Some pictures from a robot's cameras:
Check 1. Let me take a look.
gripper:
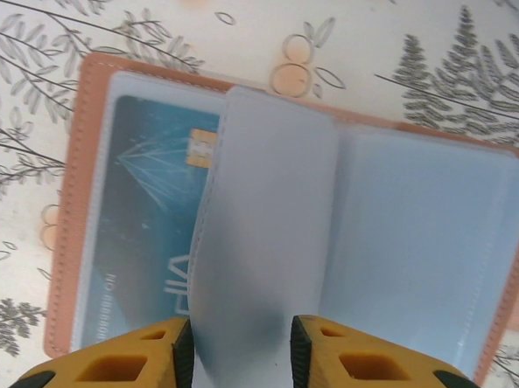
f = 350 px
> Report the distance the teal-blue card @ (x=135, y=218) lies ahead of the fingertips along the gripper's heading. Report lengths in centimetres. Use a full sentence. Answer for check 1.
The forward offset of the teal-blue card @ (x=135, y=218) from the gripper's fingertips along the approach axis is 2.7 cm.
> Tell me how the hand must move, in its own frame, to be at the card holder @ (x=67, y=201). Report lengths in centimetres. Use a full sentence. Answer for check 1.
For the tool tip to get to the card holder @ (x=67, y=201), move it 5.8 cm left, 2.3 cm up and 3.5 cm forward.
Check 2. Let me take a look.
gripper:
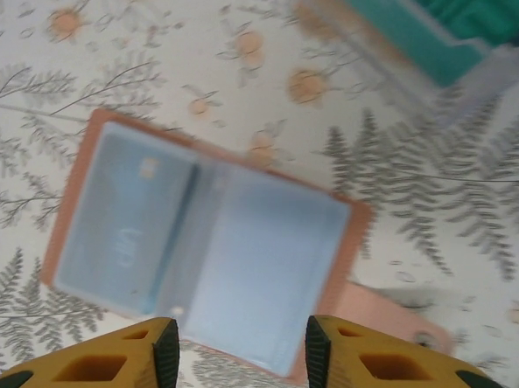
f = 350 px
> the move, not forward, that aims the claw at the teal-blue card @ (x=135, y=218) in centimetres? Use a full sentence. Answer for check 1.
Pointing the fingers straight at the teal-blue card @ (x=135, y=218) calls for a shift of 3.4 cm left and 2.1 cm up.
